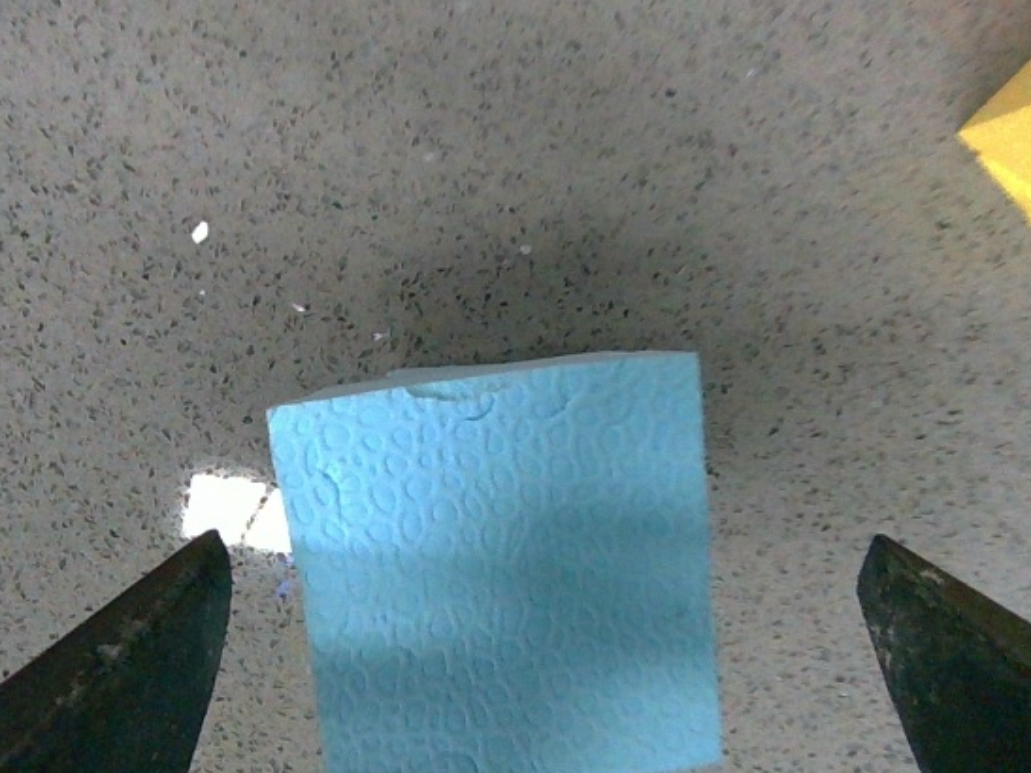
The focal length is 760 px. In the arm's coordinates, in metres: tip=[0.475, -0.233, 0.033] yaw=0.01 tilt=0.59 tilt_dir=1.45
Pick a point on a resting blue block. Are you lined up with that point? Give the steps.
Resting blue block: at (500, 523)
Spot straight below the gripper: (544, 562)
Error right in the image ≈ -0.006 m
Error up in the image ≈ 0.005 m
Image right, in the arm's axes = (cos(yaw), sin(yaw)) = (cos(0.01), sin(0.01)) = (1.000, 0.010)
Image up, in the arm's axes = (-sin(yaw), cos(yaw)) = (-0.010, 1.000)
Move = error right × image right + error up × image up = -0.006 × (1.000, 0.010) + 0.005 × (-0.010, 1.000) = (-0.006, 0.005) m
New position = tip + move = (0.475, -0.233) + (-0.006, 0.005) = (0.469, -0.228) m
Length of the move = √((-0.006)² + 0.005²) = 0.008 m
Lined up (within 0.02 m)? 0.008 < 0.02, so yes
